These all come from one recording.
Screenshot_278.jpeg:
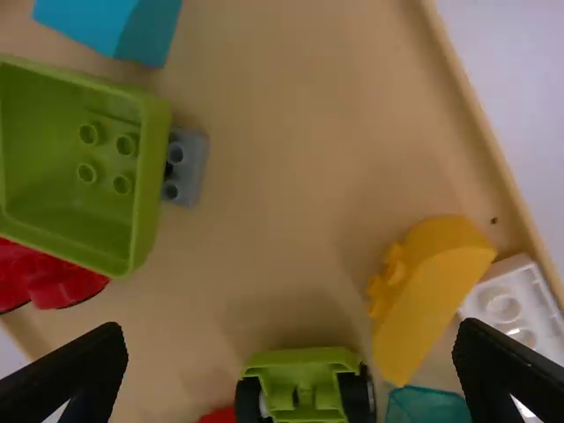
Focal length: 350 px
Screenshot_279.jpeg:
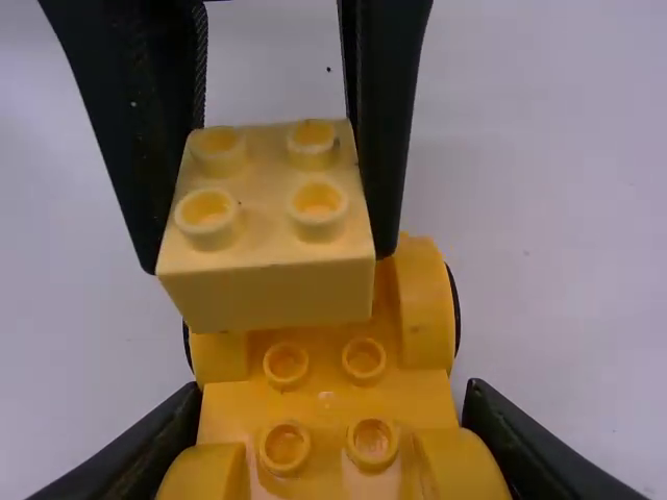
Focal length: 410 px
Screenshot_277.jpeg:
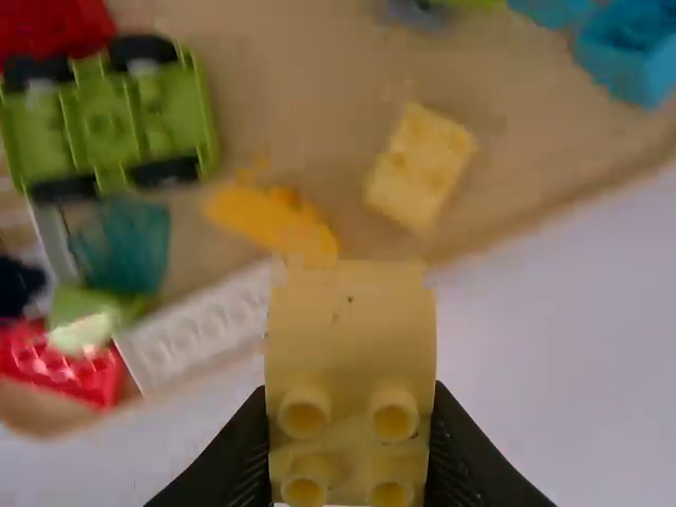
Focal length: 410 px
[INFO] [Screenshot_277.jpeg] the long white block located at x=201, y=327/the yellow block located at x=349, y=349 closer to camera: The yellow block.
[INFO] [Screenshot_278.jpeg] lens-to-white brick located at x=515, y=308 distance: 13.0 cm.
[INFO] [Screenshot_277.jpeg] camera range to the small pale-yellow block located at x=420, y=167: 16.9 cm.
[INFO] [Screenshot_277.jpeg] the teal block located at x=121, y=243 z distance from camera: 19.5 cm.
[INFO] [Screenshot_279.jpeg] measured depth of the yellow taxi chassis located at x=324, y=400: 8.2 cm.
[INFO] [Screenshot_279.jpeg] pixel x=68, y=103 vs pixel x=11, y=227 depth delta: 4.6 cm.
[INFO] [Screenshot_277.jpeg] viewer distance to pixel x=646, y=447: 19.7 cm.
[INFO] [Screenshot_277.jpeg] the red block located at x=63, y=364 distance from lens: 19.8 cm.
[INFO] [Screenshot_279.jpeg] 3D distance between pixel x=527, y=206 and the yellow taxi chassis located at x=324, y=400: 10.4 cm.
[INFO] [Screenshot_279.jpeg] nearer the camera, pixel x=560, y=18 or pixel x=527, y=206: Pixel x=527, y=206.
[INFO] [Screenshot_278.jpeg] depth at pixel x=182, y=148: 14.2 cm.
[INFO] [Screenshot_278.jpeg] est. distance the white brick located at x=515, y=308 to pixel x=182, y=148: 14.5 cm.
